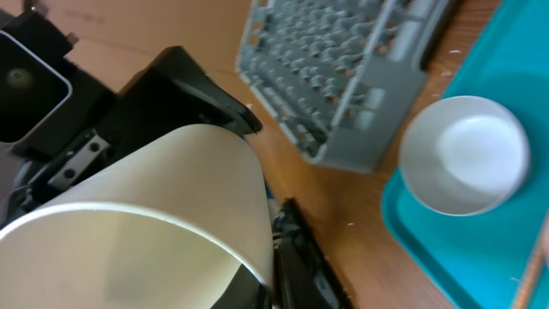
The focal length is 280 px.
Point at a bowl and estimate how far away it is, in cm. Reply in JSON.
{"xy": [464, 155], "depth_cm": 30.8}
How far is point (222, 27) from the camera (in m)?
0.796
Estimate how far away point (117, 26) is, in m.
0.713
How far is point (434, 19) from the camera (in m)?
0.321
